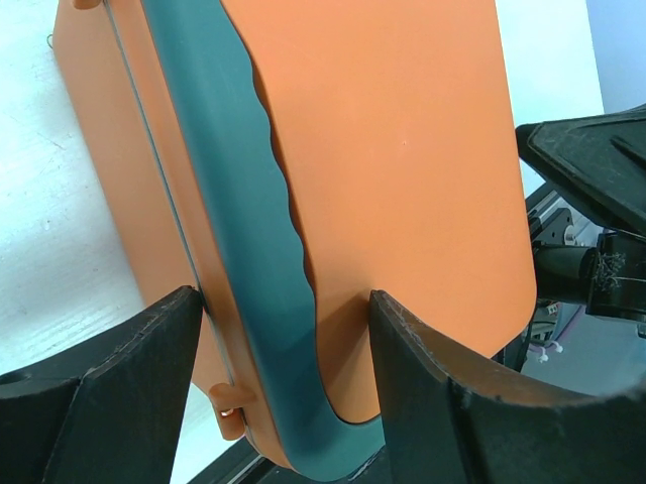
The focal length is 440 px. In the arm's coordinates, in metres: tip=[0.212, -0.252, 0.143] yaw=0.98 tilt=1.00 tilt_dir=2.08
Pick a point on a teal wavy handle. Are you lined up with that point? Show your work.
Teal wavy handle: pixel (259, 251)
Going straight down, the gripper lands at: (282, 297)
Offset right in the image: about -0.019 m
Offset up in the image: about 0.016 m
Image right, in the arm's axes = (cos(yaw), sin(yaw)) = (cos(0.98), sin(0.98)) = (0.557, 0.830)
Image up, in the arm's axes = (-sin(yaw), cos(yaw)) = (-0.830, 0.557)
Move = offset right * image right + offset up * image up = -0.019 * (0.557, 0.830) + 0.016 * (-0.830, 0.557) = (-0.024, -0.007) m
New position = tip + move = (0.212, -0.252) + (-0.024, -0.007) = (0.188, -0.259) m
Distance to move = sqrt((-0.024)^2 + (-0.007)^2) = 0.025 m
Lined up (within 0.02 m)? 0.025 >= 0.02, so no
